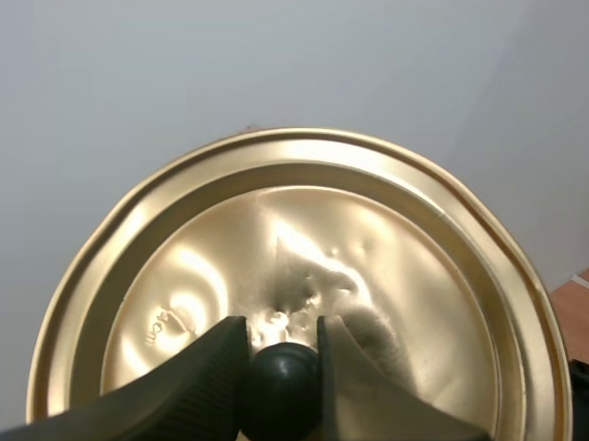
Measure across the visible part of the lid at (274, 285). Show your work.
Actual span ≈ 16.4 cm
Edges: (73, 262), (555, 319)
Apparent span = √((555 - 73)² + (319 - 262)²) = 485 px
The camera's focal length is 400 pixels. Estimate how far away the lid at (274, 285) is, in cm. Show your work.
Depth = focal length × actual span / apparent span = 400 × 16.4 / 485 = 13.5 cm
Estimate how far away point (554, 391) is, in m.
0.121
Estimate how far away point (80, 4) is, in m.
0.304
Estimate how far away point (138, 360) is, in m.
0.143
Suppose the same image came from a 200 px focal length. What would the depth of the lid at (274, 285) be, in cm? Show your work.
Depth = focal length × actual span / apparent span = 200 × 16.4 / 485 = 6.8 cm
